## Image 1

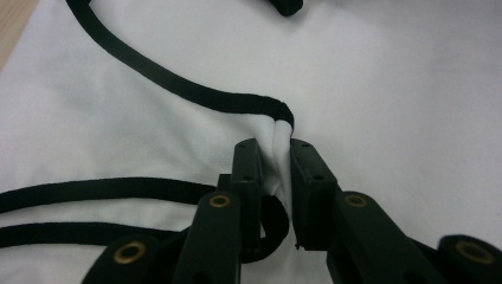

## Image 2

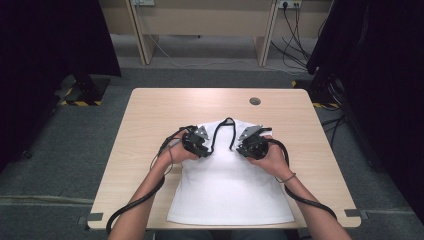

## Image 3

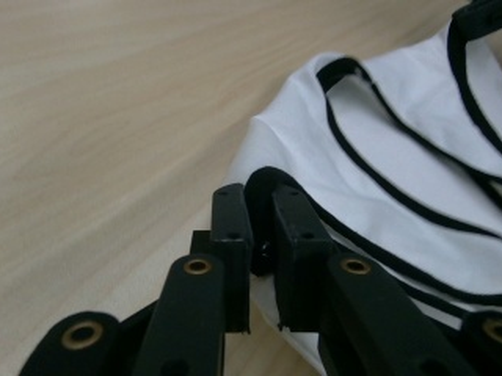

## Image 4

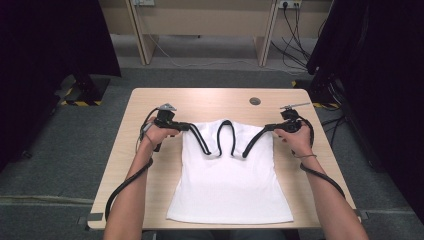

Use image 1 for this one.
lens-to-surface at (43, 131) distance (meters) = 0.11
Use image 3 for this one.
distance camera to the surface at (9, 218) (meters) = 0.14
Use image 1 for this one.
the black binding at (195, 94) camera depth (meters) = 0.11
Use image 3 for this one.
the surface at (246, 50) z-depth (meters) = 0.29
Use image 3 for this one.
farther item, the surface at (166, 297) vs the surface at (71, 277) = surface at (71, 277)
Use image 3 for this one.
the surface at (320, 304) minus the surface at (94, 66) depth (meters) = -0.14
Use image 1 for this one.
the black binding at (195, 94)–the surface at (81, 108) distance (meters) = 0.05
